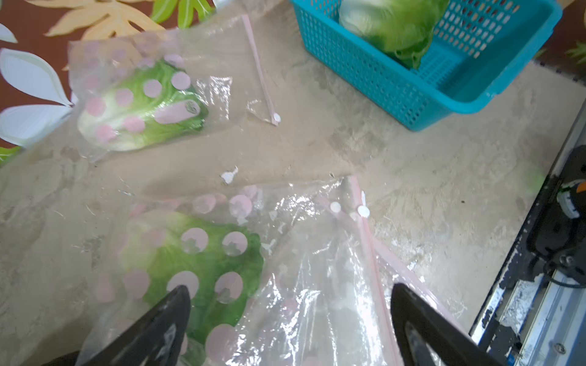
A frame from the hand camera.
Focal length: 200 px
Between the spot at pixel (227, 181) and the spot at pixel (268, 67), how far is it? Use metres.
Best guess: 0.240 m.
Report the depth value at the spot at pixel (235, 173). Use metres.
Somewhere near 0.342 m.
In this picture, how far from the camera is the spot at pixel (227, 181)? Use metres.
The spot at pixel (227, 181) sits about 0.338 m away.
